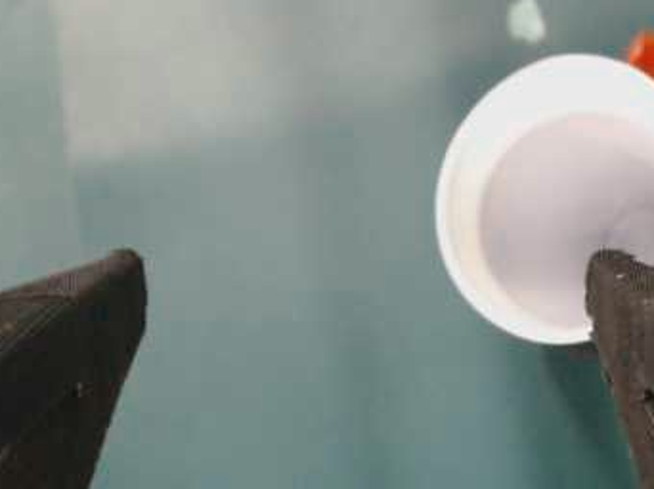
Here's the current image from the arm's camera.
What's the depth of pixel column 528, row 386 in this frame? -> Roughly 16.1 inches.
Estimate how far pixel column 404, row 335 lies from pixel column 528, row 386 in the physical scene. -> roughly 1.9 inches
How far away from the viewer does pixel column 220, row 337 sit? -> Pixel column 220, row 337 sits about 17.5 inches away.
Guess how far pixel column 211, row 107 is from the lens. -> Depth: 18.4 inches.
